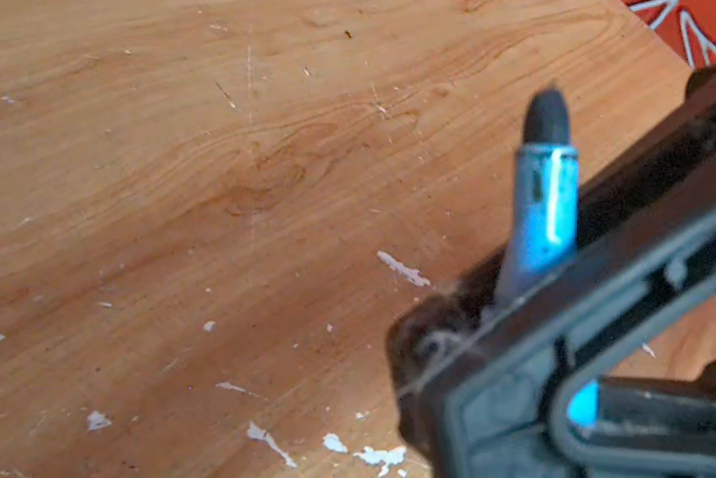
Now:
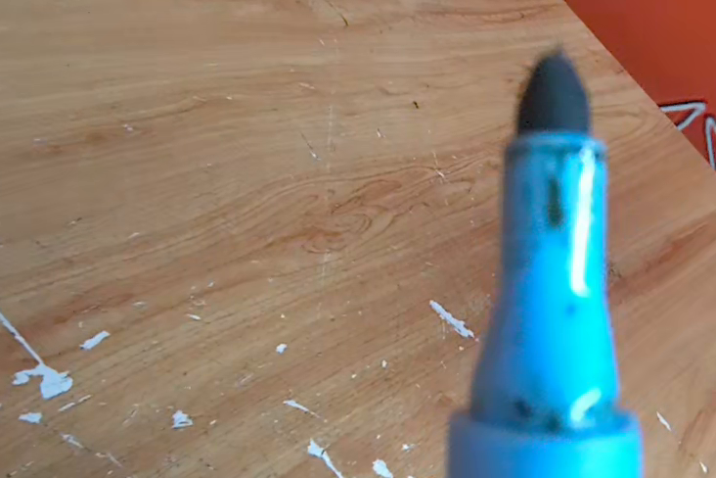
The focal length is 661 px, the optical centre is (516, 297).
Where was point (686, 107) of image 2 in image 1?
[657, 2]
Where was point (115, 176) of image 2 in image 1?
out of view
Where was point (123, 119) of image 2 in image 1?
[3, 90]
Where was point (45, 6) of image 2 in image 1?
out of view
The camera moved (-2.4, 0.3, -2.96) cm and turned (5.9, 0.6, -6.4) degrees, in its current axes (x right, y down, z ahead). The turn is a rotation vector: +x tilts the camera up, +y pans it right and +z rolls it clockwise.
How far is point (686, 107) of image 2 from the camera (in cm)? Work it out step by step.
Same point in image 1: (657, 2)
Lens distortion: small, but non-square pixels can throw off triangulation
Estimated depth ≈ 71.0 cm
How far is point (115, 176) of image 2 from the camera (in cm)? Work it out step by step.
Same point in image 1: out of view, so can't triangulate
Estimated depth ≈ 29.3 cm
